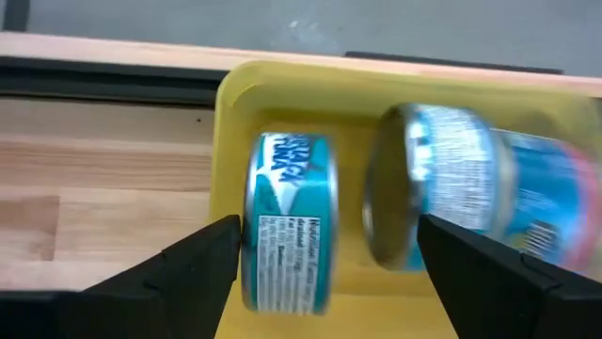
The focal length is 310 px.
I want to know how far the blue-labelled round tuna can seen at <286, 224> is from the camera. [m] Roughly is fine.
0.11 metres
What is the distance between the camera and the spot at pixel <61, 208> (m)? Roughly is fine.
0.18 metres
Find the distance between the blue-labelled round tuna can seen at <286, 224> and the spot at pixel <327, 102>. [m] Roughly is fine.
0.09 metres
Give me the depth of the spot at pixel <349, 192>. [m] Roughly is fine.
0.20 metres
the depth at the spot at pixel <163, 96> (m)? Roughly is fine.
0.19 metres
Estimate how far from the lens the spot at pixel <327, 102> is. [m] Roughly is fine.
0.18 metres
